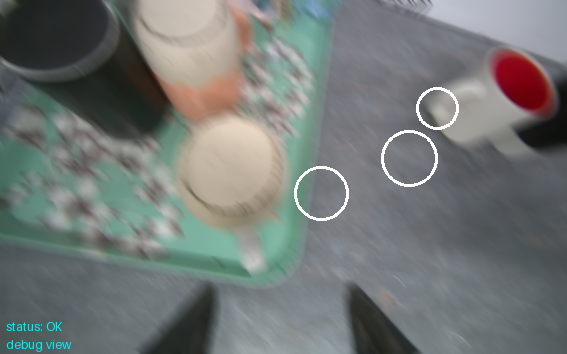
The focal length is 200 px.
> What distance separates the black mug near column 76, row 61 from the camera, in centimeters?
approximately 13.6 cm
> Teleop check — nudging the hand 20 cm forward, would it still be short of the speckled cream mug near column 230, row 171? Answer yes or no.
no
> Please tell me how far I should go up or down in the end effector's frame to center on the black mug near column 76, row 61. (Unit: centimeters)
up: 9.5 cm
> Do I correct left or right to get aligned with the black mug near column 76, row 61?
left
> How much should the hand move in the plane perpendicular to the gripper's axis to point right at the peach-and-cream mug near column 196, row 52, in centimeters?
left: 6.6 cm; up: 10.2 cm
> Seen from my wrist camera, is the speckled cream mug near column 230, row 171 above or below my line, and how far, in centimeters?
up: 3.1 cm
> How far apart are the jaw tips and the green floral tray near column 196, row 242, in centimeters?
approximately 14.6 cm
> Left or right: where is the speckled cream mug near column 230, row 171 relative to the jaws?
left
